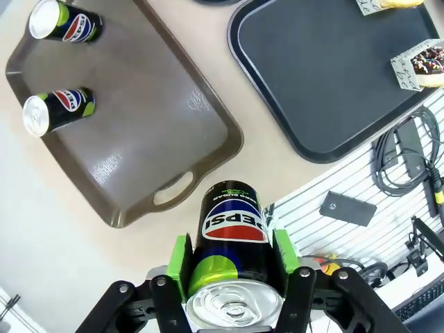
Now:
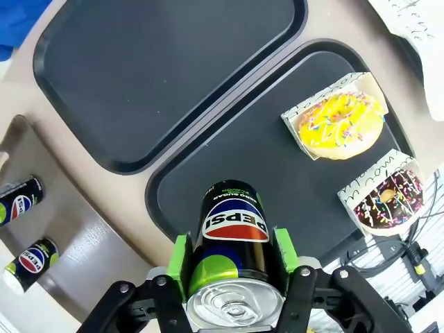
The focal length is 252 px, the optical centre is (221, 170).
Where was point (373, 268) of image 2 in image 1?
[402, 185]
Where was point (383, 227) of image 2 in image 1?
[435, 73]
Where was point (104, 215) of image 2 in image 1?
[171, 51]
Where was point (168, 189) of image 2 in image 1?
[250, 25]
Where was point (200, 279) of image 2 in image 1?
moved
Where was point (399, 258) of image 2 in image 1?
[422, 182]
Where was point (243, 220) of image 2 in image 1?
moved
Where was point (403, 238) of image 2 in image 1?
[427, 159]
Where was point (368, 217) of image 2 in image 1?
[421, 67]
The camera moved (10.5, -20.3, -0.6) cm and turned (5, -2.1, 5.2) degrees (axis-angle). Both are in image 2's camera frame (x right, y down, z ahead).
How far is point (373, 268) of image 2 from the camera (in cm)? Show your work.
Same point in image 1: (402, 185)
Lens distortion: too large to triangulate
Depth by eye ≈ 51.7 cm
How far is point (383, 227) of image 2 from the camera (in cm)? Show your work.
Same point in image 1: (435, 73)
Lens distortion: too large to triangulate
Depth by eye ≈ 24.0 cm
